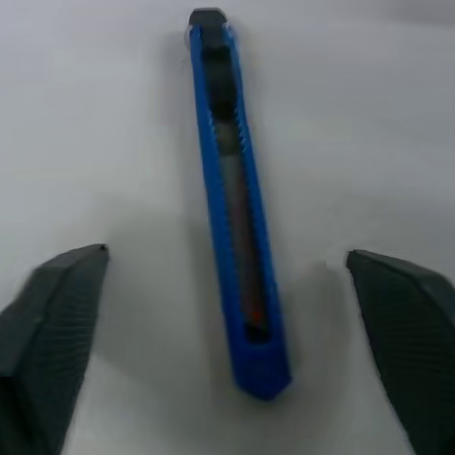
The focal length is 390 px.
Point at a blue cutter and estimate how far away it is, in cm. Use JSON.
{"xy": [247, 328], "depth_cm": 9.1}
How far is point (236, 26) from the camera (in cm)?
12.6
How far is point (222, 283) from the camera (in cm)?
9.3
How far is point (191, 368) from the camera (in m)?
0.10
